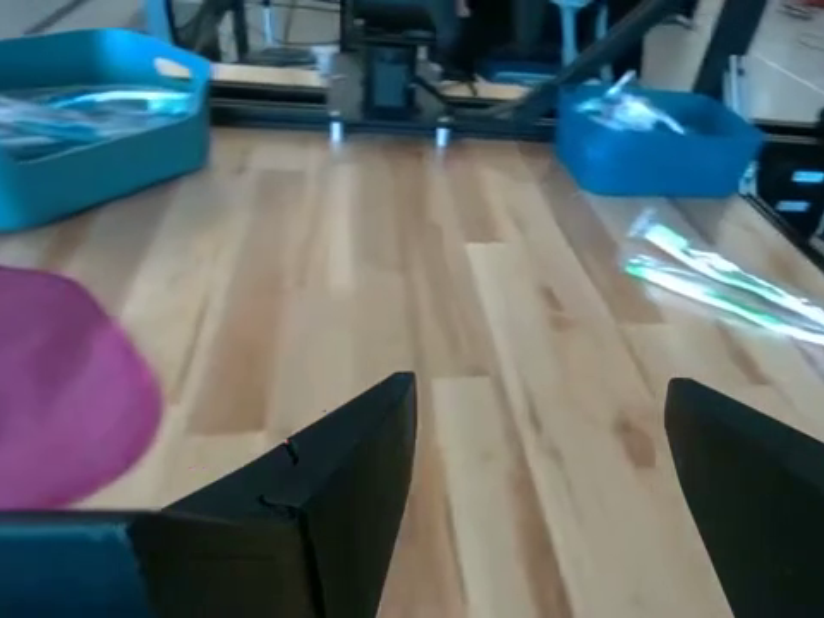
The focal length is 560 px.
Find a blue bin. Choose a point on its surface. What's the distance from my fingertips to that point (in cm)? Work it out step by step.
Where the fingertips would meet: at (546, 410), depth ≈ 11.0 cm
Blue bin: at (630, 163), depth ≈ 52.1 cm
Forward = object depth - fingertip depth = 52.1 - 11.0 = 41.1 cm
Right of the fingertips ≈ 11.8 cm
Down from the fingertips ≈ -15.9 cm
Total distance = √(forward² + right² + down²) = √(41.1² + 11.8² + (-15.9)²) = 45.6 cm
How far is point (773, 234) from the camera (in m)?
0.53
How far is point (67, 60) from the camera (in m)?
0.46
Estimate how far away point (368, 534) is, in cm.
7.7
